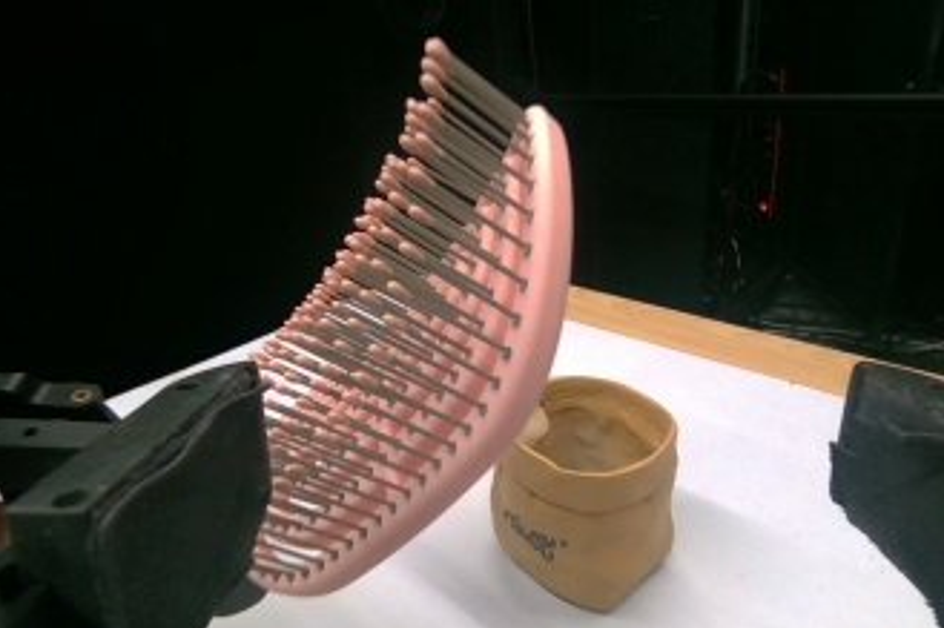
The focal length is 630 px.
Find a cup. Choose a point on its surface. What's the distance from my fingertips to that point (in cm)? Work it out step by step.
Where the fingertips would meet: at (547, 380), depth ≈ 11.2 cm
Cup: at (586, 488), depth ≈ 23.5 cm
Ahead = object depth - fingertip depth = 23.5 - 11.2 = 12.3 cm
Right of the fingertips ≈ 2.5 cm
Down from the fingertips ≈ 4.8 cm
Total distance = √(ahead² + right² + down²) = √(12.3² + 2.5² + 4.8²) = 13.4 cm
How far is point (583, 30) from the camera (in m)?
1.51
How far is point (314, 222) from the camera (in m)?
1.32
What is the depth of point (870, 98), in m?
0.90
